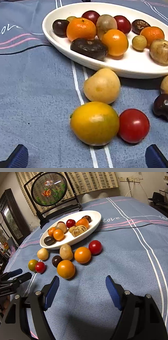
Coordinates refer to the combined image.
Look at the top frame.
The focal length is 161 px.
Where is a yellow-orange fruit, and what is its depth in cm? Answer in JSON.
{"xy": [94, 123], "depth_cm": 12.5}
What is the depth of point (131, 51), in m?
0.248
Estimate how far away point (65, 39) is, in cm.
24.9
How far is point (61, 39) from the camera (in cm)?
24.5
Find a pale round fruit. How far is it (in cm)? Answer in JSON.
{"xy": [102, 85], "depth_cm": 15.4}
